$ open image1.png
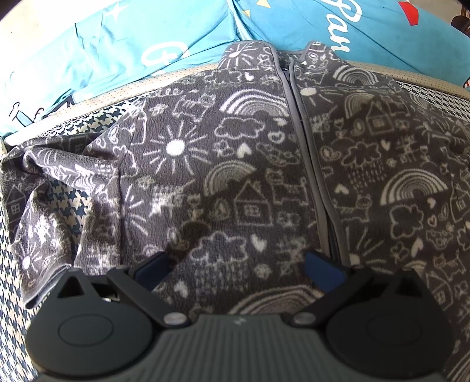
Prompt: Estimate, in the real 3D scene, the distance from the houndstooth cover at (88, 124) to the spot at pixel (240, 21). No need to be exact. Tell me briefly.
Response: roughly 275 millimeters

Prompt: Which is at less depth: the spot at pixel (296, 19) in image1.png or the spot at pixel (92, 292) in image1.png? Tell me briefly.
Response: The spot at pixel (92, 292) in image1.png is in front.

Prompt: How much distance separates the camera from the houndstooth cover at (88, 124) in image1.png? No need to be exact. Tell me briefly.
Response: Its depth is about 259 millimeters.

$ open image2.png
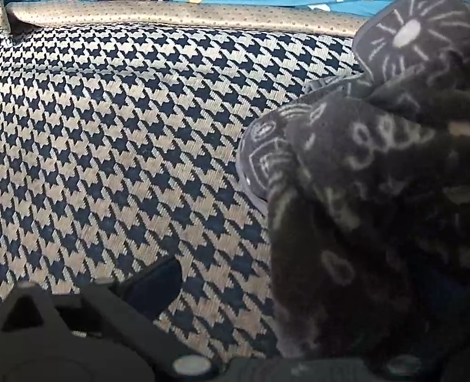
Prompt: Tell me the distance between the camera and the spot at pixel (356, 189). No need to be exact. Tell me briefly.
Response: It's 109 millimeters away.

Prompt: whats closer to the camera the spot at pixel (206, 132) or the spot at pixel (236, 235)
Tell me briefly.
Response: Should be the spot at pixel (236, 235).

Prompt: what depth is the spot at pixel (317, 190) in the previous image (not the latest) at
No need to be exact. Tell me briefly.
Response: Its depth is about 166 millimeters.

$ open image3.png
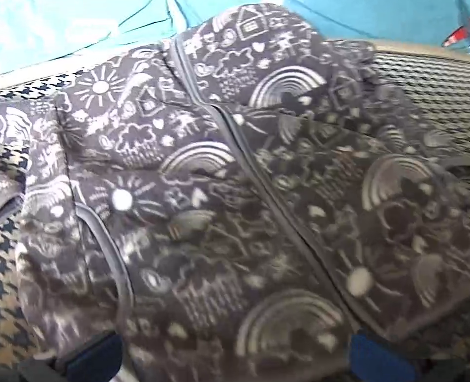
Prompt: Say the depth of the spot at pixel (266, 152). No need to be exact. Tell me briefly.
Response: Around 315 millimeters.

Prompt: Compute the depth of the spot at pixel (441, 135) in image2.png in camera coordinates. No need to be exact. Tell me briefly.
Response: It's about 97 millimeters away.

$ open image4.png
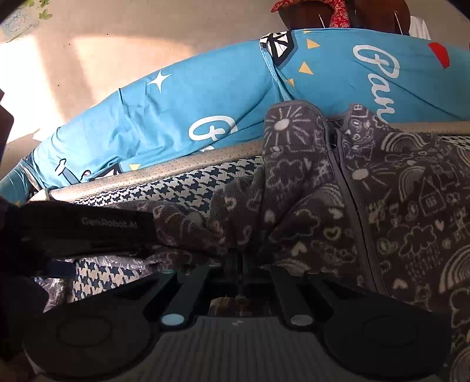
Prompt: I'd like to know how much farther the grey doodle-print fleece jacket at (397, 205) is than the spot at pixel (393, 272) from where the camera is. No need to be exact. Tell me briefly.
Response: My estimate is 23 millimeters.

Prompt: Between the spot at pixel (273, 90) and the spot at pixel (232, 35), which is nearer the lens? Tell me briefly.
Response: That's the spot at pixel (273, 90).

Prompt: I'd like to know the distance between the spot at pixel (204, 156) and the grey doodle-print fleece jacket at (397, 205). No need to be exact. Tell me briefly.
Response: About 269 millimeters, straight-line.

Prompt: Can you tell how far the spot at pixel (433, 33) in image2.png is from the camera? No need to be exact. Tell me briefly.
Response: Its depth is about 126 millimeters.

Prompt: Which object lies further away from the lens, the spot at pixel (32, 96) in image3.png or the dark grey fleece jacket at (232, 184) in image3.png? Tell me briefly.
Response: My answer is the spot at pixel (32, 96) in image3.png.

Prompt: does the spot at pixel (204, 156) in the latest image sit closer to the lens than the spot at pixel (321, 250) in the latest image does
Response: no

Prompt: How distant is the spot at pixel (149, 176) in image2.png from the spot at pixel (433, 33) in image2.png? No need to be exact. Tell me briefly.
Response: Estimated: 208 millimeters.

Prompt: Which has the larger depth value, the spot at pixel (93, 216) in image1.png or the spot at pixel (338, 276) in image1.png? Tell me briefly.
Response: The spot at pixel (93, 216) in image1.png is further away.

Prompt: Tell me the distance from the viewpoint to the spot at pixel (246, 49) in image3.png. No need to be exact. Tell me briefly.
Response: Estimated at 374 millimeters.

